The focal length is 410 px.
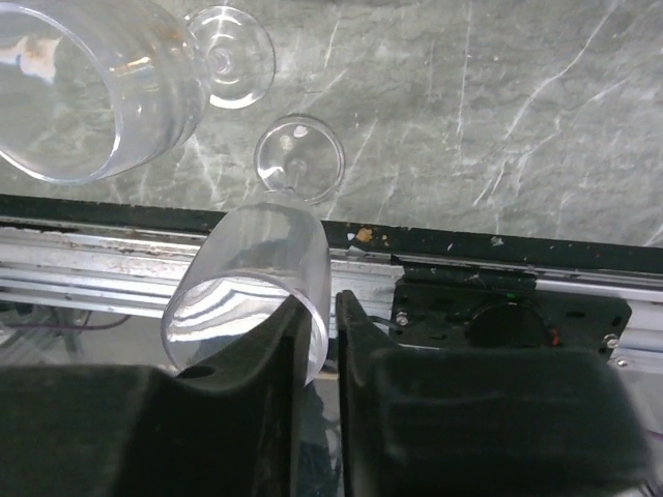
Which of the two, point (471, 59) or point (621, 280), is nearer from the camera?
point (471, 59)

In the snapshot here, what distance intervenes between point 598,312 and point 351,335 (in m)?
0.335

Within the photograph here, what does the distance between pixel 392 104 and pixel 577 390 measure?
284mm

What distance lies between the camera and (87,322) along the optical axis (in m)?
0.434

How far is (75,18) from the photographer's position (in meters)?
0.129

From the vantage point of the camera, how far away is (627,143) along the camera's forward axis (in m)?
0.287

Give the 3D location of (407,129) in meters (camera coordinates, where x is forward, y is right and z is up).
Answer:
(0.299, 0.050, 0.085)

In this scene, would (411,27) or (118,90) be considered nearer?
(118,90)

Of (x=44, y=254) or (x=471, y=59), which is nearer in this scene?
(x=471, y=59)

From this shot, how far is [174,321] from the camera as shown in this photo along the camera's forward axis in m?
0.146

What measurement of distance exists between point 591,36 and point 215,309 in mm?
281

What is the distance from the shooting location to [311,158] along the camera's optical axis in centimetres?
31.8

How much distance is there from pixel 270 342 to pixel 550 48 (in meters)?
0.276

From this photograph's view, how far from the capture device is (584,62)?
26.6 cm

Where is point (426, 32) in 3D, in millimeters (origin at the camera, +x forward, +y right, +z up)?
(268, 58, 141)

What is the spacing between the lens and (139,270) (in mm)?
390

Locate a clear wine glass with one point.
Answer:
(254, 278)

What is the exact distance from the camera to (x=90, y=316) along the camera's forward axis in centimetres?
42.8
